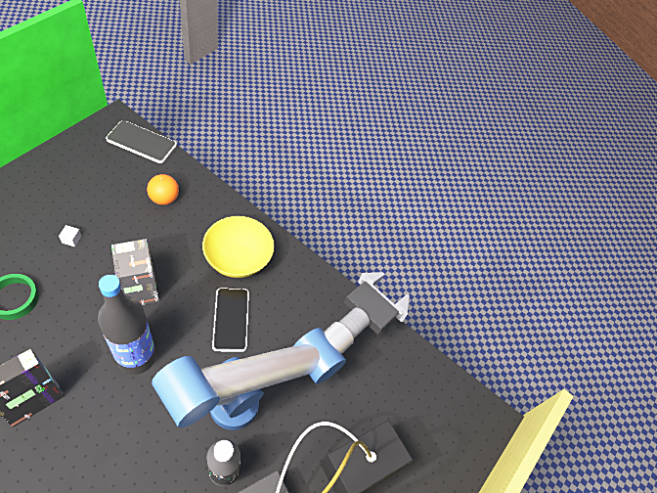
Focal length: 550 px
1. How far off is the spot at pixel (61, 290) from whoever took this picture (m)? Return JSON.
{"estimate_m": 1.14}
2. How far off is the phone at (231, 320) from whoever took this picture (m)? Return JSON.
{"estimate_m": 1.15}
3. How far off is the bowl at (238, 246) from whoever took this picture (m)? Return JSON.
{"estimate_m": 1.26}
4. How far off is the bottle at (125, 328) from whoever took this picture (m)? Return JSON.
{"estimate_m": 0.91}
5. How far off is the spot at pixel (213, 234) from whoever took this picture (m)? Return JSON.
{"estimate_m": 1.23}
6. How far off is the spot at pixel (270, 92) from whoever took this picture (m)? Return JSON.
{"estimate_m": 2.53}
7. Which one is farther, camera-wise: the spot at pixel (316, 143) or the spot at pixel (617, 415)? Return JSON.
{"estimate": "spot at pixel (316, 143)"}
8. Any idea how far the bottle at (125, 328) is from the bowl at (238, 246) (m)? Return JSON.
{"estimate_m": 0.39}
